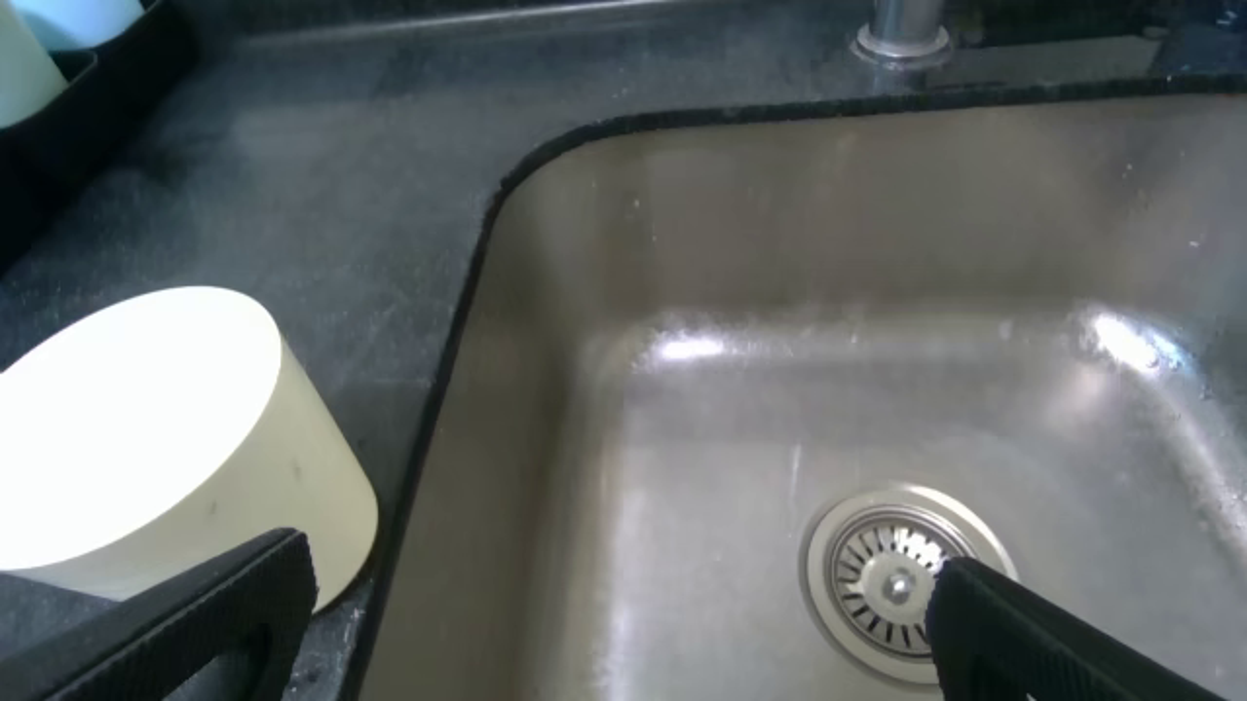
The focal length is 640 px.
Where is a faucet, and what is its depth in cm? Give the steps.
Pixel: (903, 41)
Edges: (856, 35), (947, 35)
Span in pixels = 947 − 856 = 91 px
Real span ≈ 5.0 cm
Distance from the camera = focal length × real span ÷ span in pixels = 640 × 5.0 ÷ 91 = 35.2 cm
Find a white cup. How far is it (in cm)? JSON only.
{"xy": [176, 450], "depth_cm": 14.0}
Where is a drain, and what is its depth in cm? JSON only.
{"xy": [885, 538], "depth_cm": 38.5}
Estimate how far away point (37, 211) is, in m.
0.346
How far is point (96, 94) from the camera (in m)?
0.382
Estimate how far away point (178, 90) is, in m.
0.436
